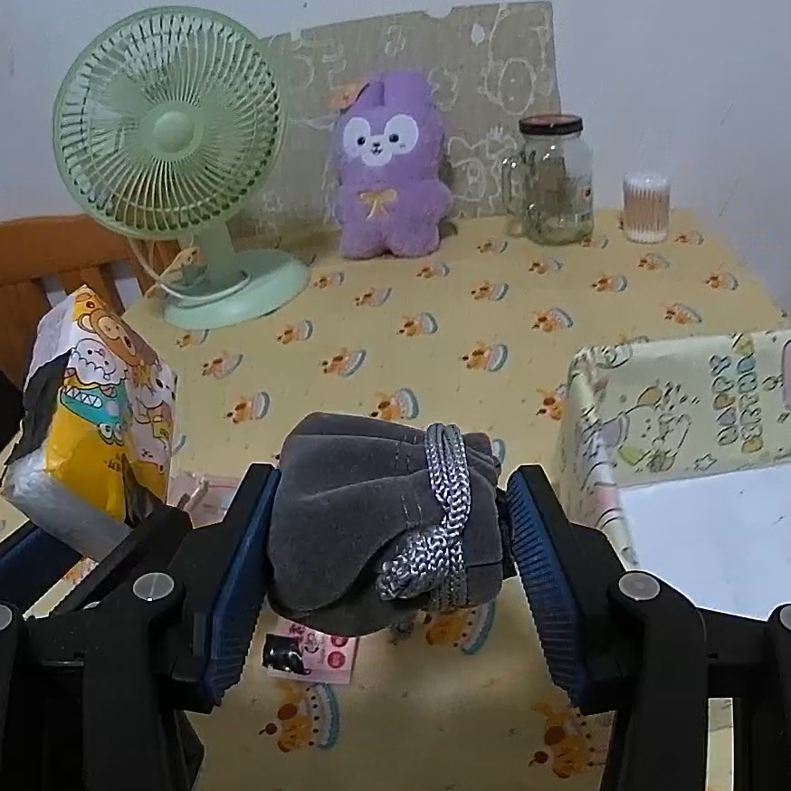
Depth comparison between the grey drawstring pouch at <372, 515> and the green fan at <173, 139>: which is farther?
The green fan.
Set the gripper width for the grey drawstring pouch at <372, 515>: how wide is it? Measure in inches.
2 inches.
